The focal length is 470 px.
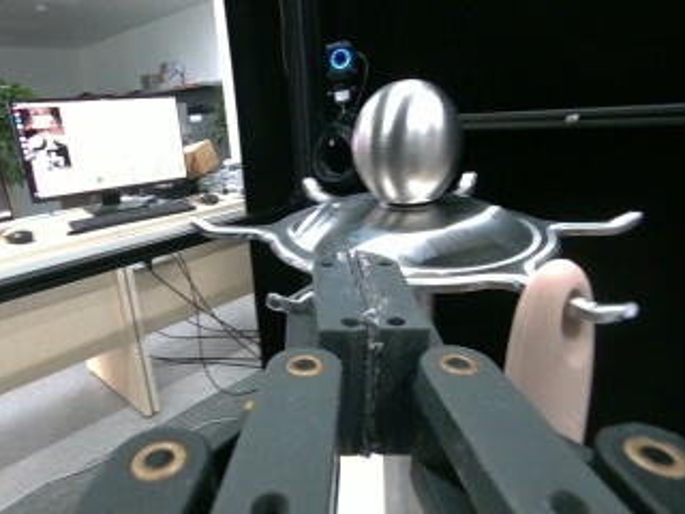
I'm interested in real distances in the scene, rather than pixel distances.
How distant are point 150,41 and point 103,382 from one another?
4627 millimetres

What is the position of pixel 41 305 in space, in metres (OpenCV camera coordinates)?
(-0.917, 0.147, 1.354)

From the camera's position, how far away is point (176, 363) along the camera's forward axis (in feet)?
6.760

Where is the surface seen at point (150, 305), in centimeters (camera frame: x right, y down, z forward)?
(-69.4, 17.4, 163.8)

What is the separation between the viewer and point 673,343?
1.045 meters

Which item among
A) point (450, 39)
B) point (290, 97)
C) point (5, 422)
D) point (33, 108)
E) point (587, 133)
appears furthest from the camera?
point (5, 422)

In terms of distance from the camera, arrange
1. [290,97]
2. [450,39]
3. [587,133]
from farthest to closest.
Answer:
[290,97], [450,39], [587,133]

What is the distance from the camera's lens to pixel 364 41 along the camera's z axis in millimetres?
1337

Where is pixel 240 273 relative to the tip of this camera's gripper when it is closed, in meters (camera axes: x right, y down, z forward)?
(-0.427, 0.059, 1.794)

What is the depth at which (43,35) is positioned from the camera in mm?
4668

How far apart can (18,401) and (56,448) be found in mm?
446

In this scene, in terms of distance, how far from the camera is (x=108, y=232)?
1.467 m

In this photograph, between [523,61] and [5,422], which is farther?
[5,422]

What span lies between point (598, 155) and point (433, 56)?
478 millimetres

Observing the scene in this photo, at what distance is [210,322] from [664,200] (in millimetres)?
1913

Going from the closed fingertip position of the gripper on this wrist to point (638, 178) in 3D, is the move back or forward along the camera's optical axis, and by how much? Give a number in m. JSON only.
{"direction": "forward", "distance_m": 0.906}

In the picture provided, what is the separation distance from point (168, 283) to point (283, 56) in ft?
2.893

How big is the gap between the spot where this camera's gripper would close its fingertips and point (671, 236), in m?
1.125

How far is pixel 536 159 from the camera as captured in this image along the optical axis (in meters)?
1.135

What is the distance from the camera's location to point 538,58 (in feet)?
3.569

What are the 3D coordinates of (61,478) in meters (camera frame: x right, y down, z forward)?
(-0.895, 0.705, 1.413)

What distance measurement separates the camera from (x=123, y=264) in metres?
1.055

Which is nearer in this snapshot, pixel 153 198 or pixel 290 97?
pixel 290 97

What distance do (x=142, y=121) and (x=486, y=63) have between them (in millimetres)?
1290

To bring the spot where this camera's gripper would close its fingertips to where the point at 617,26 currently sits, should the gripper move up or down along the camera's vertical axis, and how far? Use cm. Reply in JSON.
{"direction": "up", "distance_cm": 48.2}

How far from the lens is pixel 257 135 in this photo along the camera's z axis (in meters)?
1.367
